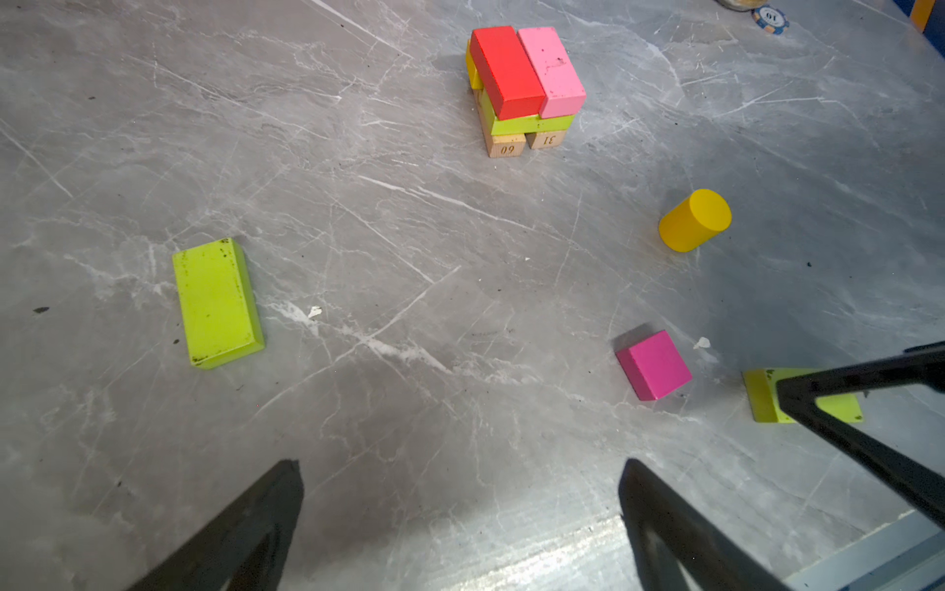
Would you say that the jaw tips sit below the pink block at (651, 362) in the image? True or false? True.
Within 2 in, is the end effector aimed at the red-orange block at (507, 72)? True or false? false
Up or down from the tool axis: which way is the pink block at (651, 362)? In the tool frame, pointing straight at the pink block at (651, 362) requires the gripper to move down.
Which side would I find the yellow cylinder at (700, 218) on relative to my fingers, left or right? Pretty sure it's right.
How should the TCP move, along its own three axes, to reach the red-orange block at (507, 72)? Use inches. It's 1.3 in to the right, 4.3 in up and 7.4 in forward.
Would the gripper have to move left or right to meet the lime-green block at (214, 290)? Left, that's it.
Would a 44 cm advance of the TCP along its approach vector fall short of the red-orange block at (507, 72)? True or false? false
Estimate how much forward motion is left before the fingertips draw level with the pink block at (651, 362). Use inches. Close to 3.7 in.
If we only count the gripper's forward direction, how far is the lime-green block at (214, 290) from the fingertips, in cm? The lime-green block at (214, 290): 9.7 cm.
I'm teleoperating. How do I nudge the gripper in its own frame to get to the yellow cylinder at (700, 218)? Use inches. In the end effector's own frame, reaching the yellow cylinder at (700, 218) takes a move of 6.2 in to the right, 1.2 in up and 5.8 in forward.
